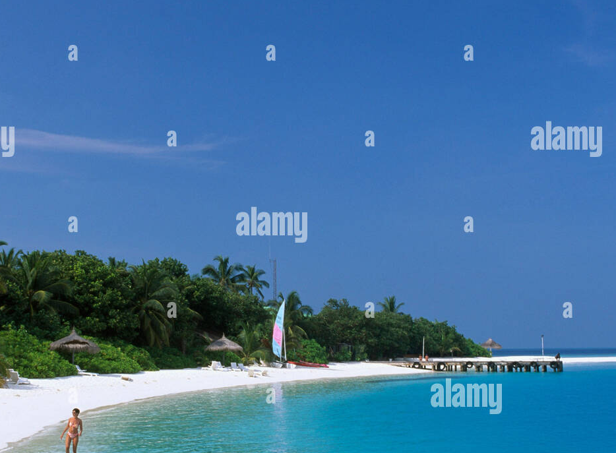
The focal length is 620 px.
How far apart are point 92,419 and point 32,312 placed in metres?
18.0

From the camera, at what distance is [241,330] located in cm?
5817

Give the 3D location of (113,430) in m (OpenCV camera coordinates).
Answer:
(-6.69, 7.03, 20.83)

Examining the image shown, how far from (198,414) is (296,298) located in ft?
142

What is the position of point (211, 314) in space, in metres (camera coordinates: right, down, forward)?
(-8.80, 8.06, 56.04)

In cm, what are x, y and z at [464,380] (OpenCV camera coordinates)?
(1436, 1415, 5755)

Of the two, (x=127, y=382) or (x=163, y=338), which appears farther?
(x=163, y=338)

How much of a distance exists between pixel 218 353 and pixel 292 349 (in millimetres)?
12574

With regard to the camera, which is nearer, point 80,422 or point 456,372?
point 80,422

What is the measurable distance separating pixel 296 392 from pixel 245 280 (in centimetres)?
3909

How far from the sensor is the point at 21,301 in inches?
1512

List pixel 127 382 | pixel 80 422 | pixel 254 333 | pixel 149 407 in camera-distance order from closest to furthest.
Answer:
pixel 80 422
pixel 149 407
pixel 127 382
pixel 254 333

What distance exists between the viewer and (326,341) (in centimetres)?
7512

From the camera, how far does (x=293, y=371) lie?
5593 cm

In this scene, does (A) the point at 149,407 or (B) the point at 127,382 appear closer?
(A) the point at 149,407

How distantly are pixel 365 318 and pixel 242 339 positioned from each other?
82.4 ft

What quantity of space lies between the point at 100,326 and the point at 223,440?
25.6 m

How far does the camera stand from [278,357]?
5847cm

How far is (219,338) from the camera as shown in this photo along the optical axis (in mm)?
55308

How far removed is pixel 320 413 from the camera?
2808cm

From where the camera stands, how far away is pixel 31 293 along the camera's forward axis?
39.9 meters

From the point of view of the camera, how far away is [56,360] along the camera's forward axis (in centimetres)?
3391

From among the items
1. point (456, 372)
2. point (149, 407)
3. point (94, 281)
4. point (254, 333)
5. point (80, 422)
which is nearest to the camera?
point (80, 422)
